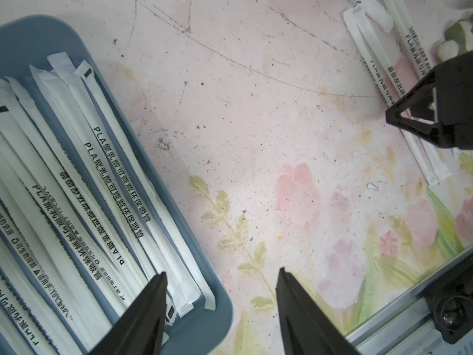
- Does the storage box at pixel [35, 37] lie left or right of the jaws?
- Left
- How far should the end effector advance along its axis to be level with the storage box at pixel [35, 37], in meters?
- Roughly 0.114 m
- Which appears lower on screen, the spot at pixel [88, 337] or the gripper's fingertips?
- The spot at pixel [88, 337]
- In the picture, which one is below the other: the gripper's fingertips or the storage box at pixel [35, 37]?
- The gripper's fingertips
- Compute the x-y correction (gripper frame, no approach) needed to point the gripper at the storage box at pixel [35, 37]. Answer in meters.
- 0.142 m left, then 0.107 m up
